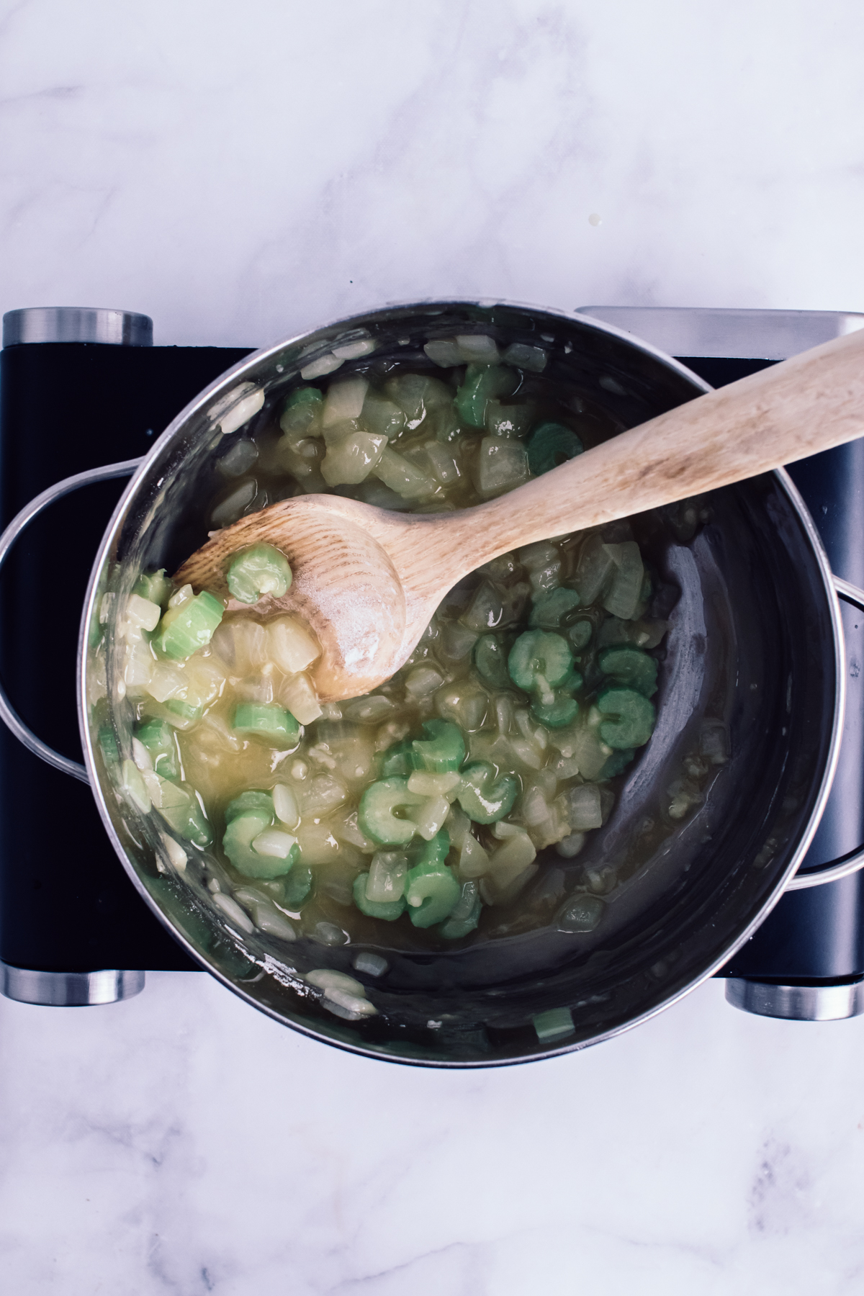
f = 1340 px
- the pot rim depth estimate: 35.9 centimetres.
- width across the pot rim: 20.5 centimetres.
